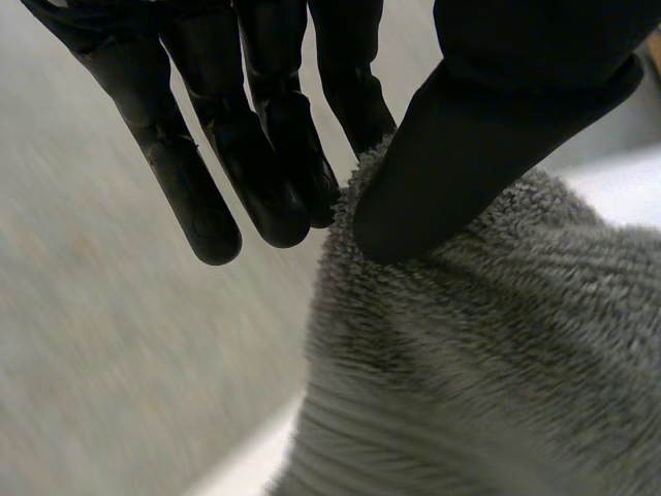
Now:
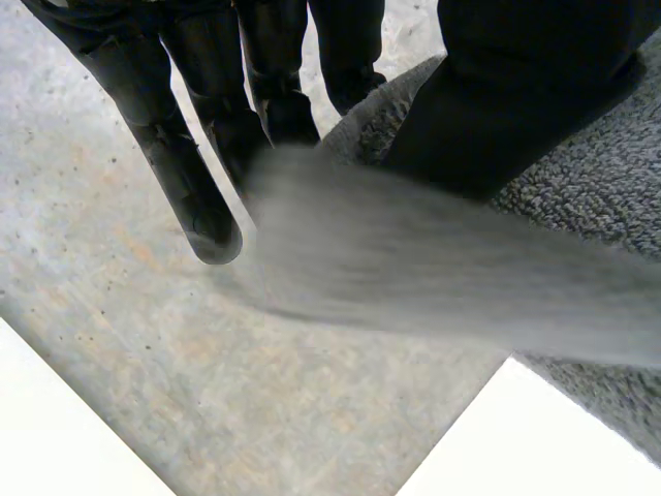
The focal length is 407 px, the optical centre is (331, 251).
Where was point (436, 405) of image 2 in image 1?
[262, 403]
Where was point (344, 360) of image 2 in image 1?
[169, 342]
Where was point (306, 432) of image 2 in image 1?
[105, 417]
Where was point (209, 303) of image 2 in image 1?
[9, 251]
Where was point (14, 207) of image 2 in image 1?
out of view
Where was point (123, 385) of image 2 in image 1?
out of view
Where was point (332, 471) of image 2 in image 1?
[128, 464]
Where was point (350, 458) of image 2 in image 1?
[154, 451]
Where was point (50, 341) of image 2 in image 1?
out of view
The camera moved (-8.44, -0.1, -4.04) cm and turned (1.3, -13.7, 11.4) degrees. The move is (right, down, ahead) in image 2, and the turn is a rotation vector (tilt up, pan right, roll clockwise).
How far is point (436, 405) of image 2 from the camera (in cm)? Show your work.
Match in image 1: (262, 403)
Lens distortion: small
Without the rotation = (262, 403) rotated by (-1.3, 13.7, -11.4) degrees = (392, 414)
Parallax in x = 392 - 436 = -44 px
Pixels from centre = 392 - 331 = 61 px
Depth = (focal length · move right - pixels from centre · move ahead) / parallax = (407 · (-8.44) - 61 · (-4.04)) / (-44) = (-3435.08 - (-246.44)) / (-44) = -3188.64 / (-44) = 72.5 cm
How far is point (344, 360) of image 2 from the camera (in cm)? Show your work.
Match in image 1: (169, 342)
Lens distortion: small
Without the rotation = (169, 342) rotated by (-1.3, 13.7, -11.4) degrees = (293, 366)
Parallax in x = 293 - 344 = -51 px
Pixels from centre = 293 - 331 = -38 px
Depth = (focal length · move right - pixels from centre · move ahead) / parallax = (407 · (-8.44) - (-38) · (-4.04)) / (-51) = (-3435.08 - 153.52) / (-51) = -3588.6 / (-51) = 70.4 cm
